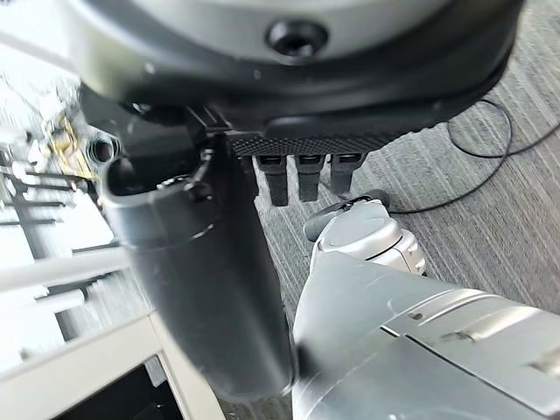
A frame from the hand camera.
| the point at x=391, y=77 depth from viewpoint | 4.8 centimeters |
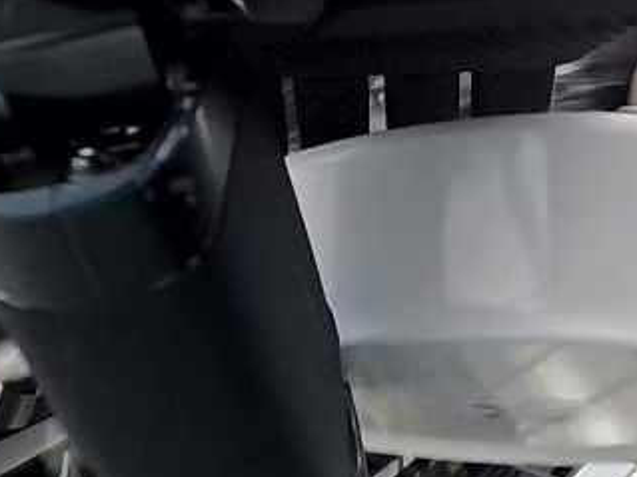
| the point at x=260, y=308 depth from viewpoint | 6.4 centimeters |
